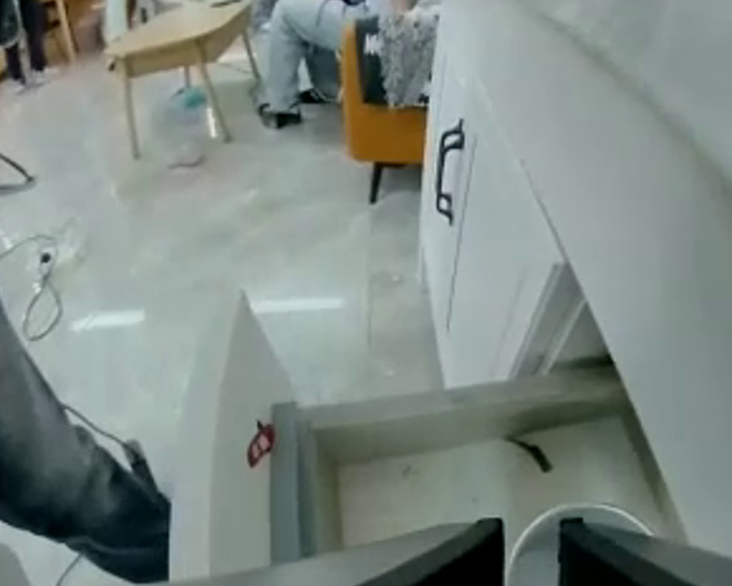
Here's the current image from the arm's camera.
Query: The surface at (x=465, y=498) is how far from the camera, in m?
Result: 0.213
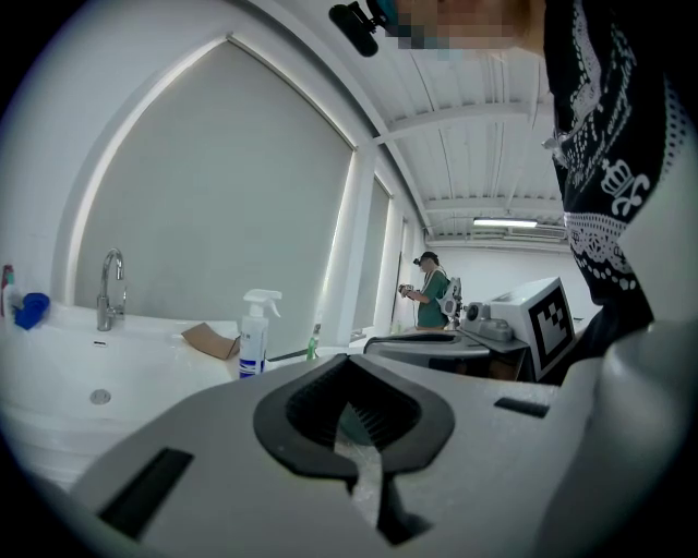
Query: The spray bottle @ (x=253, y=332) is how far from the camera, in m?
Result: 0.316
